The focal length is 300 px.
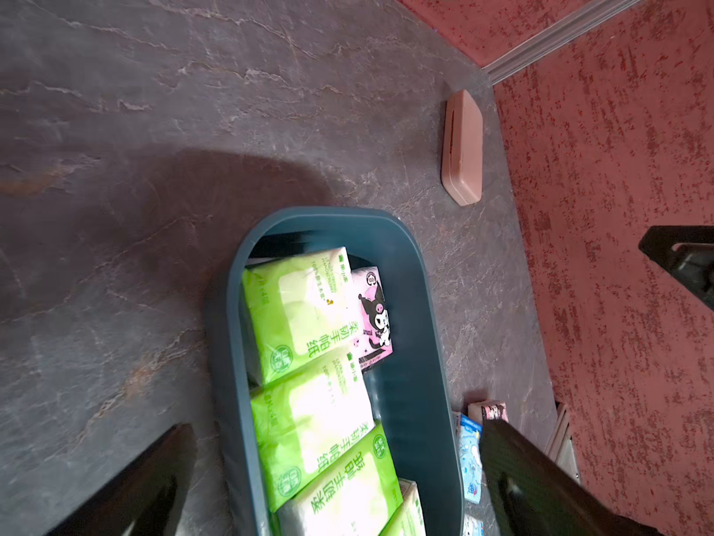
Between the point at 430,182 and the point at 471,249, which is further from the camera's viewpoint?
the point at 471,249

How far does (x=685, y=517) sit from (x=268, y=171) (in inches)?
37.77

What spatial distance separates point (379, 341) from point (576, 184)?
0.642 meters

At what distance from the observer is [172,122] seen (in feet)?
0.587

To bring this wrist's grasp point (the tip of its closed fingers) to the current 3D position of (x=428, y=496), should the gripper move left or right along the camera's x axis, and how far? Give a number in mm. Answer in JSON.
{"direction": "right", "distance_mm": 62}

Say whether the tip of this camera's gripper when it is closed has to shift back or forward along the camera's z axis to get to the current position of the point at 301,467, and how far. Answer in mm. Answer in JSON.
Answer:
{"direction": "forward", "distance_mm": 51}

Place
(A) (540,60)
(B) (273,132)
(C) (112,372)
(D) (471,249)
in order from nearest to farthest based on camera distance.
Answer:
(C) (112,372) → (B) (273,132) → (D) (471,249) → (A) (540,60)

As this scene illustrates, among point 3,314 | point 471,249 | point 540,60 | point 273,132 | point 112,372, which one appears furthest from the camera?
point 540,60

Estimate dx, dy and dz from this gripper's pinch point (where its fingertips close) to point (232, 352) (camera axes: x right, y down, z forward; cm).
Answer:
(-4.6, -1.7, 2.7)

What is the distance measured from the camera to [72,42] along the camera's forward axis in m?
0.147

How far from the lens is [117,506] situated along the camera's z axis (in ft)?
0.199

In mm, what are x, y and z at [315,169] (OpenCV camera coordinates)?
(-37, -81, 261)

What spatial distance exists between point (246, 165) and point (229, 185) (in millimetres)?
21

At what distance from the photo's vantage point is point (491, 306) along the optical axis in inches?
19.87

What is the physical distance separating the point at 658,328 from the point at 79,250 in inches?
33.73

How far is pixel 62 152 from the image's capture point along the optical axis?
13.9cm

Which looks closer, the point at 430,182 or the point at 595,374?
the point at 430,182

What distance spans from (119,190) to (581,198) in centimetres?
78.1

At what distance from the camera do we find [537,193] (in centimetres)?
70.2

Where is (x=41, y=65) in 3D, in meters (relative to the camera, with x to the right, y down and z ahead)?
(-0.155, -0.093, 0.137)

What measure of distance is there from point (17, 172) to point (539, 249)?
81.7cm

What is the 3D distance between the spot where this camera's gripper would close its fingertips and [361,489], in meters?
0.101

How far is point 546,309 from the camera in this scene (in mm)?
722

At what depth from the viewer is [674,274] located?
16.9cm

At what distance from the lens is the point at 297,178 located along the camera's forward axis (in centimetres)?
24.5

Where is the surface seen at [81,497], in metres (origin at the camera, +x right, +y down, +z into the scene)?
(-0.125, 0.097, 0.129)

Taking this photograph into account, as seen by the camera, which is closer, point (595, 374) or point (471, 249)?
point (471, 249)
